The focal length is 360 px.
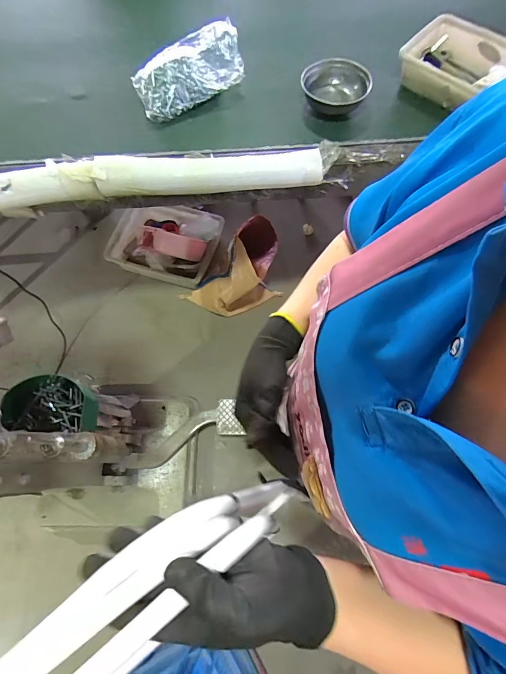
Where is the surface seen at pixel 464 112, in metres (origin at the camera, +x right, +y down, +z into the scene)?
(0.148, -0.157, 0.249)

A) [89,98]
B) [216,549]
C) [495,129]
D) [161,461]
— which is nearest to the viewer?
[495,129]

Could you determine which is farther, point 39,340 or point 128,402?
point 39,340

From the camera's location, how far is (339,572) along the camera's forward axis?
0.293 meters

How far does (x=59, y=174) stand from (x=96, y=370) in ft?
3.246

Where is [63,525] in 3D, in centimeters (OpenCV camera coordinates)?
(-67.1, 66.9, 126.0)

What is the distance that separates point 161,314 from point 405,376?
158.0cm

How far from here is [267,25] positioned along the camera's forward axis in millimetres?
1249

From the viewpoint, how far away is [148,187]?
0.803 meters

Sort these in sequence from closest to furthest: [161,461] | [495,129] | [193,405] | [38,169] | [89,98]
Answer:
[495,129] → [38,169] → [89,98] → [161,461] → [193,405]

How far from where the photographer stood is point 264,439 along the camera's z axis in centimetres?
34.3

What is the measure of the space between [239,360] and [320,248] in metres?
0.718

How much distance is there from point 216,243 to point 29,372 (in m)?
1.045

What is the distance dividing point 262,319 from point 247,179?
939mm

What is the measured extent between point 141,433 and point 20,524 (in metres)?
0.690

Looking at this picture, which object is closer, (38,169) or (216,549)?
(216,549)

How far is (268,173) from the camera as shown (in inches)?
30.51

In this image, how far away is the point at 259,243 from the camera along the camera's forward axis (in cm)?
153.5

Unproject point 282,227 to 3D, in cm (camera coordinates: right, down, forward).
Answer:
(14.8, -55.8, 180.6)

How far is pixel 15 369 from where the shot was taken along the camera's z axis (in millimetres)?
1598

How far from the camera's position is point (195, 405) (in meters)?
1.455

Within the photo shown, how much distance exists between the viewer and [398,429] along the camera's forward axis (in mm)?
218

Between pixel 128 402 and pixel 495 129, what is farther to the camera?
pixel 128 402
